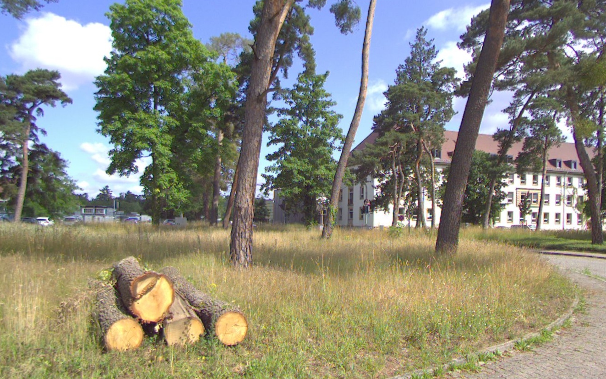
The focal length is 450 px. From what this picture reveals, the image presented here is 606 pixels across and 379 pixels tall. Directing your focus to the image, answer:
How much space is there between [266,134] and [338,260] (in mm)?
29268

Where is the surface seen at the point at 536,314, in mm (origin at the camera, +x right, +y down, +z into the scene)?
(3375, 1748, 6564)

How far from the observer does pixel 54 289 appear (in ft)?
18.3

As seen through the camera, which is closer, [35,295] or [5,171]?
[35,295]

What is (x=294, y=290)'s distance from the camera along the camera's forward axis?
6.52 meters

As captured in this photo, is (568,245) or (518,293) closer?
(518,293)

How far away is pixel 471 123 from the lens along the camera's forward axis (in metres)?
12.7

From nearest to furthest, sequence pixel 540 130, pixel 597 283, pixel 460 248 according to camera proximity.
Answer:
1. pixel 597 283
2. pixel 460 248
3. pixel 540 130

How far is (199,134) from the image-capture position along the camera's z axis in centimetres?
3427

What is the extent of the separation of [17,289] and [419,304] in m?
4.60

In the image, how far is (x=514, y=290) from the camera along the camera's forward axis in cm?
745

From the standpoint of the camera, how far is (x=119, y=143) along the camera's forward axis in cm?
3553

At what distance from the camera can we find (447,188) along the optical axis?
42.0 feet

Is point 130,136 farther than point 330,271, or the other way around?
point 130,136

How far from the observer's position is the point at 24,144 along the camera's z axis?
36.7 m

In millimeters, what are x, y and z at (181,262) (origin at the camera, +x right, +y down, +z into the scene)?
(-2312, 1342, 8421)

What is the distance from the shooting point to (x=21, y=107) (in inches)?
1586

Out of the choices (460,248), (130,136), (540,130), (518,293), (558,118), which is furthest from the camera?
(540,130)

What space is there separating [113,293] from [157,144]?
28.3m

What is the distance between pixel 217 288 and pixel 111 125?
1188 inches

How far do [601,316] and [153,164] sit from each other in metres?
32.0

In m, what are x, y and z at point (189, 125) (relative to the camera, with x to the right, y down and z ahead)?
(-8.34, -4.51, 33.30)

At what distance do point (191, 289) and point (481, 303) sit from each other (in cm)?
408
